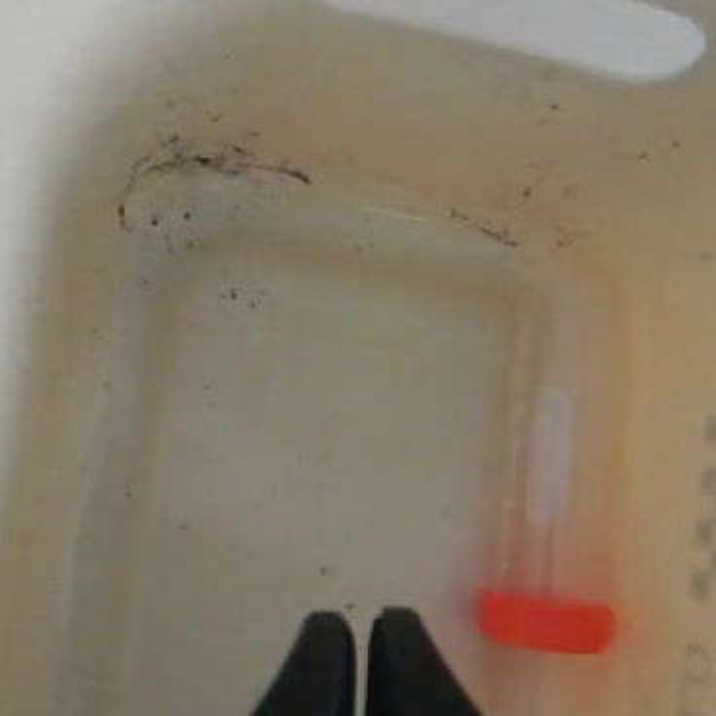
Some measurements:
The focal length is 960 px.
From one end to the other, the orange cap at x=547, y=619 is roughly 0.038 m.
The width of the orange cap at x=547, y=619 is 0.015 m.
